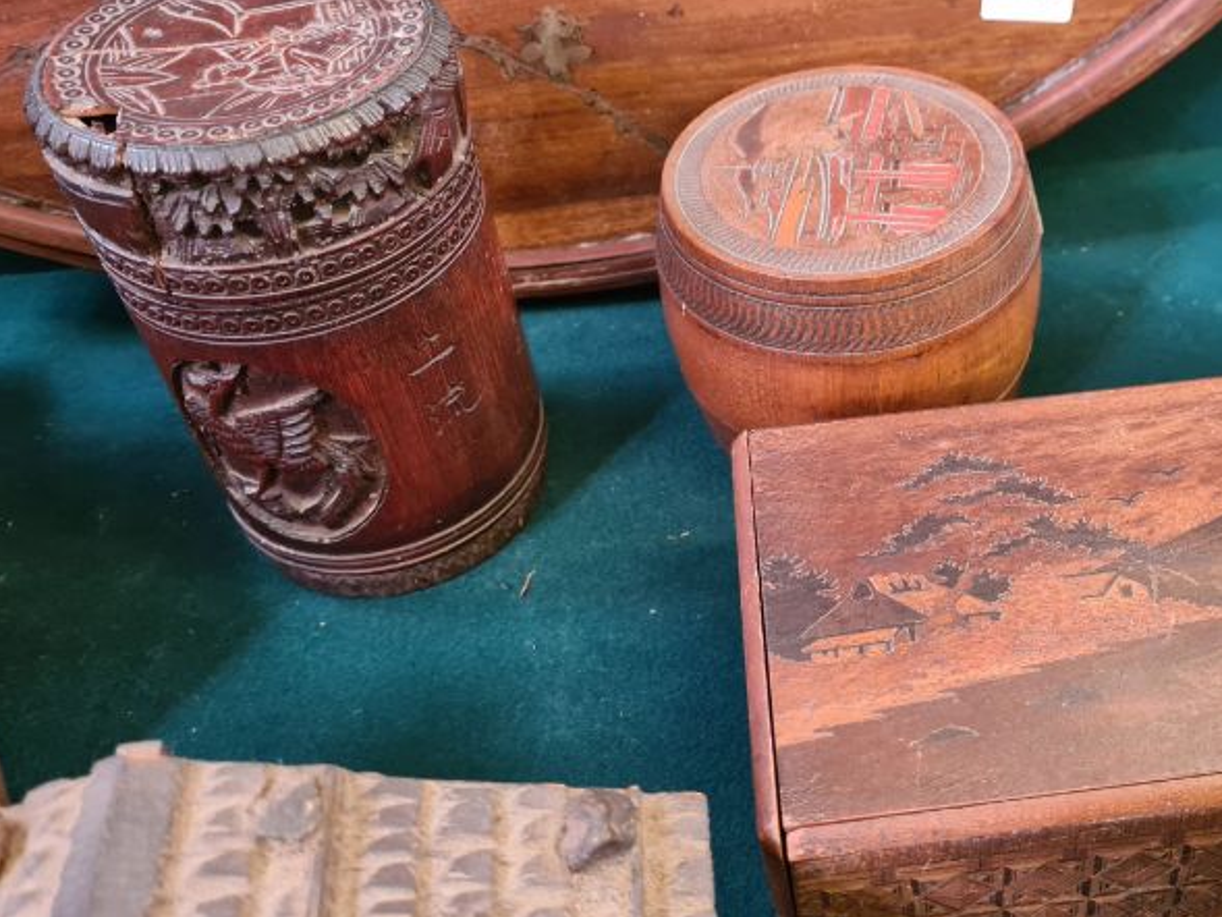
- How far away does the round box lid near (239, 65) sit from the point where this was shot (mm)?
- 394 millimetres
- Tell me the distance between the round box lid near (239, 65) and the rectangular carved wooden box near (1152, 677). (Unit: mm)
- 220 millimetres
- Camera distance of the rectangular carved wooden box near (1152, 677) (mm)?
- 367 millimetres
